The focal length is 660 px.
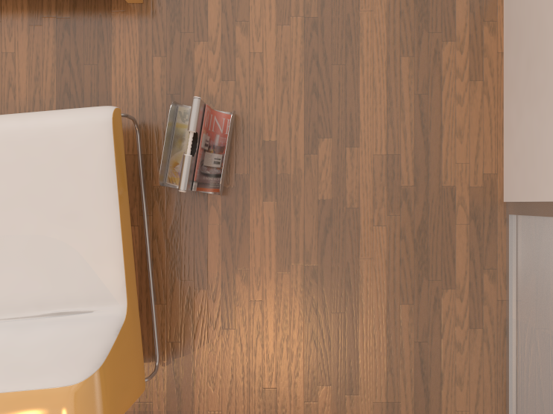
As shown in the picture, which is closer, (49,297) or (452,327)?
(49,297)

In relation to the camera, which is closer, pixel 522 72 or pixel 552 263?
pixel 552 263

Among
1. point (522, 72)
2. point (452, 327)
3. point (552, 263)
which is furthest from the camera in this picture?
point (452, 327)

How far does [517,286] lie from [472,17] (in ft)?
2.85

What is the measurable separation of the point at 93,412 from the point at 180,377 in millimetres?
633

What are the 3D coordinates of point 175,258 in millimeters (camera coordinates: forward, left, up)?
(2156, 324, -165)

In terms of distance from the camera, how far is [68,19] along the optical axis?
7.13ft

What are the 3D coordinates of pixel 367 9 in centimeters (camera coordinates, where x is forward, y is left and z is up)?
(212, -29, 64)

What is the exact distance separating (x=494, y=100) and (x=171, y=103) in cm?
102

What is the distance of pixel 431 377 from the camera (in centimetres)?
211

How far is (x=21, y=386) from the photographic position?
1.52m

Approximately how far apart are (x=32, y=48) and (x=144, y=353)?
3.44 ft

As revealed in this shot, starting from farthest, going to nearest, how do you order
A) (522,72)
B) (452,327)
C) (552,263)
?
(452,327) > (522,72) > (552,263)

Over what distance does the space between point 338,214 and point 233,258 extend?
0.37m

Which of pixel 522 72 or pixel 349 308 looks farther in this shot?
pixel 349 308

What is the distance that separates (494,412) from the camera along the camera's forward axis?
2099mm

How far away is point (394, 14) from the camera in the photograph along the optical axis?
2.11m

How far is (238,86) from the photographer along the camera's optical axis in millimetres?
2141

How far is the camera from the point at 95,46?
2.17m

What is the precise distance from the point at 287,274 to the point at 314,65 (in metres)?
0.68

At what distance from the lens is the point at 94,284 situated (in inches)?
71.2

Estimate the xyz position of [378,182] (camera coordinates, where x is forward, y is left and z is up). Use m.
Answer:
(2.12, -0.33, 0.08)

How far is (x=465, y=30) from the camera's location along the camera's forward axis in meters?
2.10
